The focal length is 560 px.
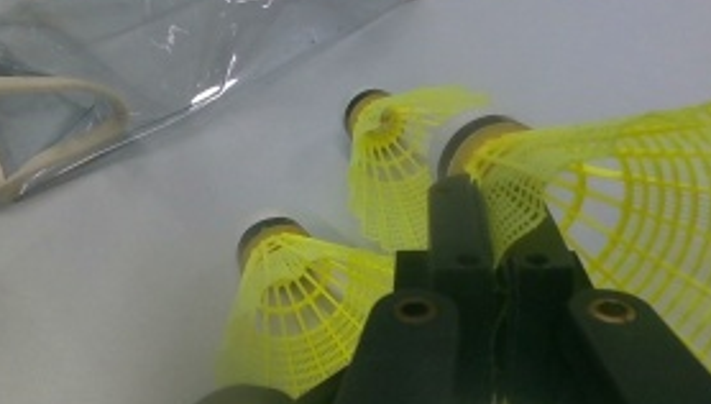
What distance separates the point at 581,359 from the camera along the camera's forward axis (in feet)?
0.210

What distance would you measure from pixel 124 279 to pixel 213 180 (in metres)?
0.055

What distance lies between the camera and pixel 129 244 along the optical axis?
244 millimetres

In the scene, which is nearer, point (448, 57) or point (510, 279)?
point (510, 279)

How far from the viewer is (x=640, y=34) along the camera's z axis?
0.864 feet

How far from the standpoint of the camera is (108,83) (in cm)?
32.5

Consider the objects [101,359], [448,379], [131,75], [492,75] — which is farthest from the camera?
[131,75]

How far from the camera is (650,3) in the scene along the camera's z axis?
278mm

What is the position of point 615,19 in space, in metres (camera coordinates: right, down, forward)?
(0.137, -0.097, 0.275)

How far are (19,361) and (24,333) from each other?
0.039 ft

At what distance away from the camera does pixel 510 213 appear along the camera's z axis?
9.7cm

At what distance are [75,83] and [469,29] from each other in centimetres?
19.0

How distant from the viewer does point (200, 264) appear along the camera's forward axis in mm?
229

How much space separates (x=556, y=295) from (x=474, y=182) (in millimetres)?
37

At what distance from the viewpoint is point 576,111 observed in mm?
239

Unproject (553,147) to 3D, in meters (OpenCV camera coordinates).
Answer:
(0.043, -0.012, 0.115)

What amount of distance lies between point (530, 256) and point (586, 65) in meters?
0.212

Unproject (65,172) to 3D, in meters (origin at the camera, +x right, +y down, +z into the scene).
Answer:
(-0.136, -0.014, 0.282)

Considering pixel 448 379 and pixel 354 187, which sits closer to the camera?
pixel 448 379

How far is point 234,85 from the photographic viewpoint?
30.2 centimetres

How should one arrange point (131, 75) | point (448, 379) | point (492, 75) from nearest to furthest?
point (448, 379)
point (492, 75)
point (131, 75)

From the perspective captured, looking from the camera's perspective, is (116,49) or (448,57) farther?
(116,49)

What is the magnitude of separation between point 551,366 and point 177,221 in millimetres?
198
